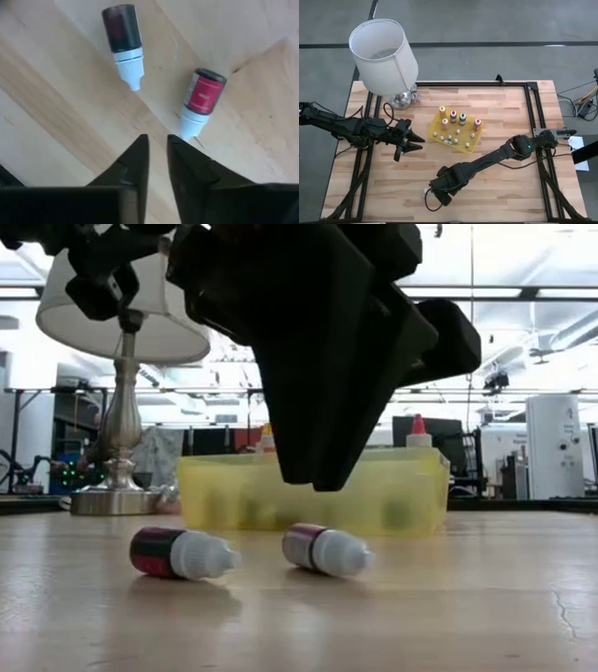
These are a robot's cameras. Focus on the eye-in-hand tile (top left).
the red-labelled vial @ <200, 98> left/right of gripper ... right
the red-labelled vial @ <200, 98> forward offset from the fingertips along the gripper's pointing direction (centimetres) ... 1.6
